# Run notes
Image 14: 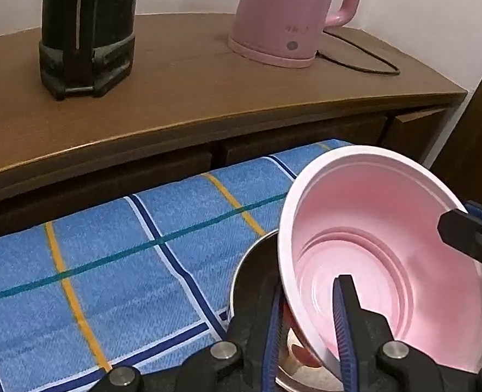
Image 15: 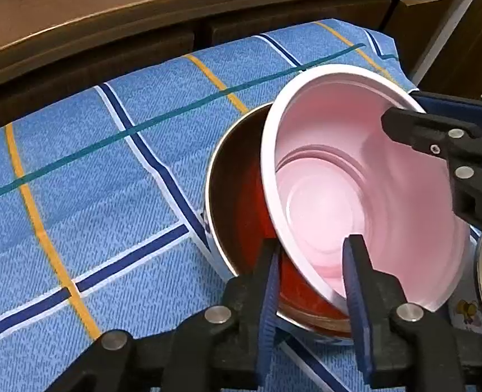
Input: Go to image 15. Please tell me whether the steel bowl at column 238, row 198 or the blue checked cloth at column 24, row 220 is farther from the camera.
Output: the blue checked cloth
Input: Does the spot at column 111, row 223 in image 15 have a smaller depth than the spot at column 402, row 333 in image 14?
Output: no
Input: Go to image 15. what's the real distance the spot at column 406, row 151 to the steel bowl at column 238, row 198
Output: 94 mm
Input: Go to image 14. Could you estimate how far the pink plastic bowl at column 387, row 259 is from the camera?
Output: 174 mm
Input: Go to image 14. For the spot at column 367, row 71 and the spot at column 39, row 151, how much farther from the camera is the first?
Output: 304 mm
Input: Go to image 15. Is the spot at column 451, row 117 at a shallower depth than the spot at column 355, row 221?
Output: yes
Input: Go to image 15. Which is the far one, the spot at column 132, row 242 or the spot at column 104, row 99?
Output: the spot at column 104, row 99
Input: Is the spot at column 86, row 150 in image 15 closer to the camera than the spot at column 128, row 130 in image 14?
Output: yes
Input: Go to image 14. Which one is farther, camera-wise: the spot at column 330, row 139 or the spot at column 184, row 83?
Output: the spot at column 330, row 139
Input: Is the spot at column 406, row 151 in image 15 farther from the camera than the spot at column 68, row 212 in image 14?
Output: no
